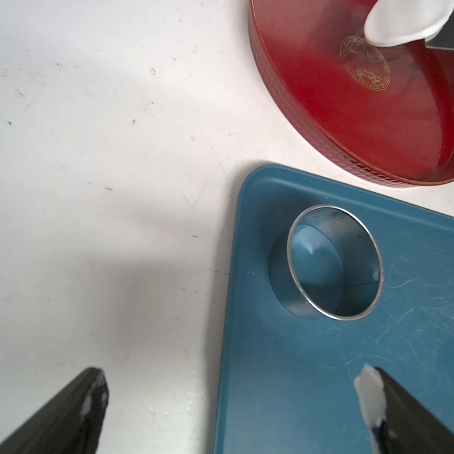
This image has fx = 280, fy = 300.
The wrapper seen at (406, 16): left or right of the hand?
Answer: right
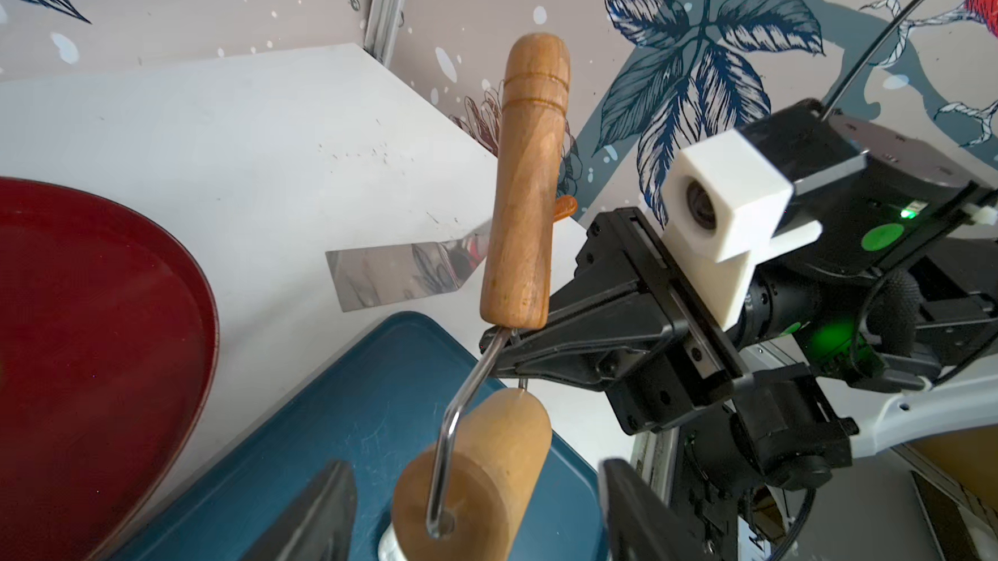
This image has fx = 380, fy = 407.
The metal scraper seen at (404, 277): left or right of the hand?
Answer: left
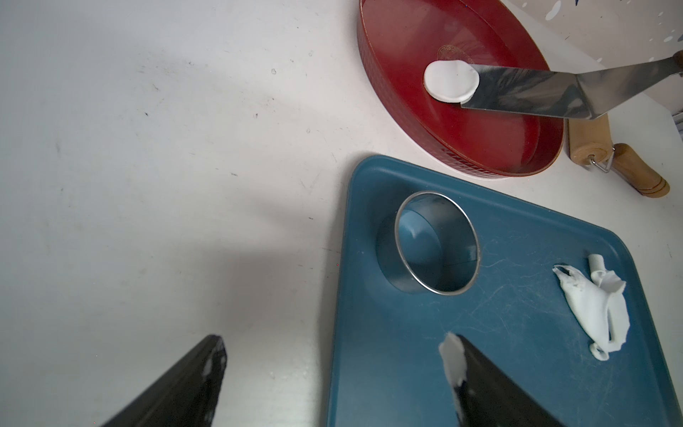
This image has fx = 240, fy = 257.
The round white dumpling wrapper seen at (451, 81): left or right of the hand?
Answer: right
